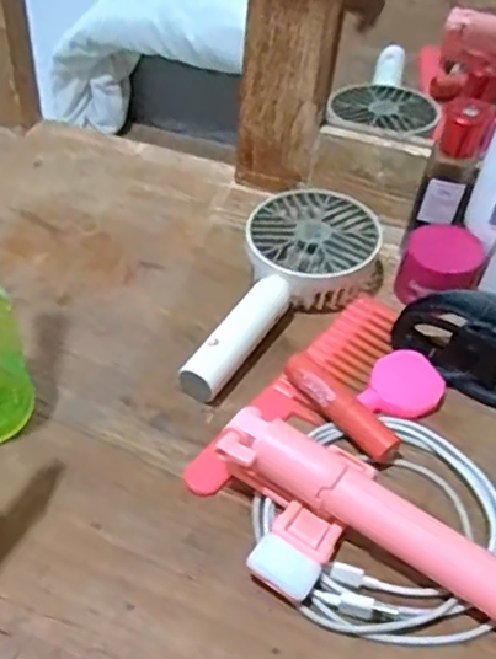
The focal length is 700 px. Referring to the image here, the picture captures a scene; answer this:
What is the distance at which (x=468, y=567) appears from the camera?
0.375m

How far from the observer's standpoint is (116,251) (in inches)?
22.03

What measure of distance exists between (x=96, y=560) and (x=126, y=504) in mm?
38

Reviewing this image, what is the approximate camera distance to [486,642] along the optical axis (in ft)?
1.179

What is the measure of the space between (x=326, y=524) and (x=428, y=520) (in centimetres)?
6.0

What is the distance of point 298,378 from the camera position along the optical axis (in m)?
0.453

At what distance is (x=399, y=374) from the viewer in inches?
18.39

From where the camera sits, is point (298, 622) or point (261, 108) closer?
point (298, 622)

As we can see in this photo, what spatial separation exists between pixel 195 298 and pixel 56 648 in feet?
0.884

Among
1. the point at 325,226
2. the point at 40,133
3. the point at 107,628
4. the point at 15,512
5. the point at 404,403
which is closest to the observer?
the point at 107,628

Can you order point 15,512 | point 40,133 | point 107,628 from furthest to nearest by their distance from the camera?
point 40,133 → point 15,512 → point 107,628

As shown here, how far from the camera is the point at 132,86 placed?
152.2 cm

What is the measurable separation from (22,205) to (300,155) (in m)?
0.235

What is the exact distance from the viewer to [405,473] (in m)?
0.432

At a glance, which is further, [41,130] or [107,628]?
[41,130]

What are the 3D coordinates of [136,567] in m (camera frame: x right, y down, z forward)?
(-0.061, 0.131, 0.367)

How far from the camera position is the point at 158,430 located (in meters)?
0.442

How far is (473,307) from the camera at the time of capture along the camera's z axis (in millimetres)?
467

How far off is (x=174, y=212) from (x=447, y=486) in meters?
0.313

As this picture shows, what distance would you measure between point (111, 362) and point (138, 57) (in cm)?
115.0

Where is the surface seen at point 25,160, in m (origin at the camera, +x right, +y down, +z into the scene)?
(-0.201, -0.150, 0.630)

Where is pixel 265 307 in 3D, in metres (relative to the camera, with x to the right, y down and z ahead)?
(0.010, -0.013, 0.483)
